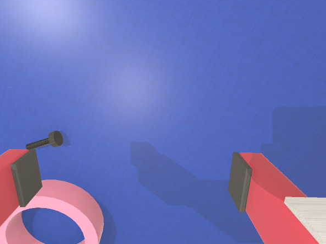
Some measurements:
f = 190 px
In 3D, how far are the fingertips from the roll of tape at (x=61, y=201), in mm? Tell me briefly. From the fingertips, the distance to the roll of tape at (x=61, y=201) comes to 120 millimeters.
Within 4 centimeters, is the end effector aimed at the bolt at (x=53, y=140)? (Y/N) N
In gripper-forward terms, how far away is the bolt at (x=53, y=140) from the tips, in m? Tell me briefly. The approach-axis offset between the TCP and the bolt at (x=53, y=140) is 0.071 meters.
